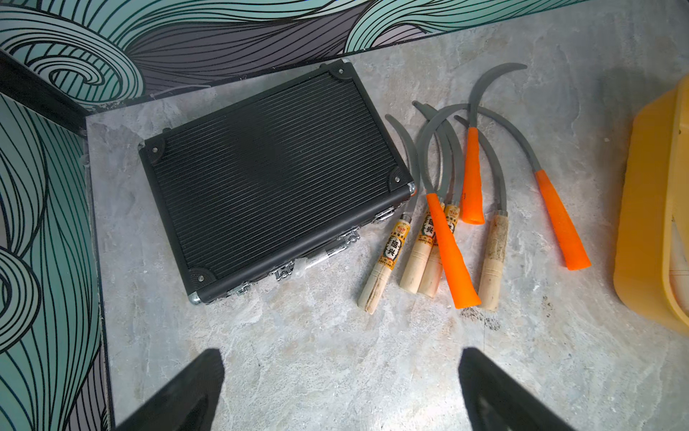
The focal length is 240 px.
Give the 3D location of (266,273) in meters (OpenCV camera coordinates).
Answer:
(-0.087, 0.060, 0.288)

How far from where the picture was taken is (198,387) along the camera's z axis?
7.7 centimetres

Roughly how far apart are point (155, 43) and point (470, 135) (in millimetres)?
475

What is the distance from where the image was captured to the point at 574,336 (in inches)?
13.28

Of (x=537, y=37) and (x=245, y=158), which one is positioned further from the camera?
(x=537, y=37)

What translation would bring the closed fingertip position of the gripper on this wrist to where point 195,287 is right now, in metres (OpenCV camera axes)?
(-0.160, 0.020, 0.171)

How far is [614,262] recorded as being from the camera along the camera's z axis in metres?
0.360

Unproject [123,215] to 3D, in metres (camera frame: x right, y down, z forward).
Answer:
(-0.307, -0.005, 0.343)

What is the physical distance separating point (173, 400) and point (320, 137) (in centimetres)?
28.5

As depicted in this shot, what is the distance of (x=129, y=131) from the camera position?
0.369 m

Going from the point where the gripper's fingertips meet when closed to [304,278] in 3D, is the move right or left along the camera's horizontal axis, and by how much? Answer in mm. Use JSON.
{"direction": "left", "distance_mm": 49}

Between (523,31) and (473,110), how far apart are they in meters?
0.195

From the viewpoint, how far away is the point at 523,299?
34.4 centimetres

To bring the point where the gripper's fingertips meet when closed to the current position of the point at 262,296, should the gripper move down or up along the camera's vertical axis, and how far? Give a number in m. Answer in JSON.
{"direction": "down", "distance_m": 0.048}

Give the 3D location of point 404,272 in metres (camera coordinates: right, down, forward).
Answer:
(0.089, 0.068, 0.332)

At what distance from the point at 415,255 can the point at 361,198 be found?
0.109m

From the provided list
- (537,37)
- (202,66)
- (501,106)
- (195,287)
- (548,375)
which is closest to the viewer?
(195,287)

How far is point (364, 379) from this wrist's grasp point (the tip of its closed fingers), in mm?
266

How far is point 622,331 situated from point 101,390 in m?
0.736

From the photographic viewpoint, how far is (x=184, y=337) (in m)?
0.316

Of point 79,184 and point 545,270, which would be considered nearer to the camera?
point 545,270

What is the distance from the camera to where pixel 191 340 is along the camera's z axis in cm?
31.6

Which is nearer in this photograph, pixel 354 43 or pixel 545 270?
pixel 545 270

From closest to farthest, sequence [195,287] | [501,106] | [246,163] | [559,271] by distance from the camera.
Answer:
[195,287] < [246,163] < [559,271] < [501,106]

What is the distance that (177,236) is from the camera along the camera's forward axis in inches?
10.98

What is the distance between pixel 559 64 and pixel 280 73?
0.488m

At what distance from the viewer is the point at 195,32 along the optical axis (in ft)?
1.103
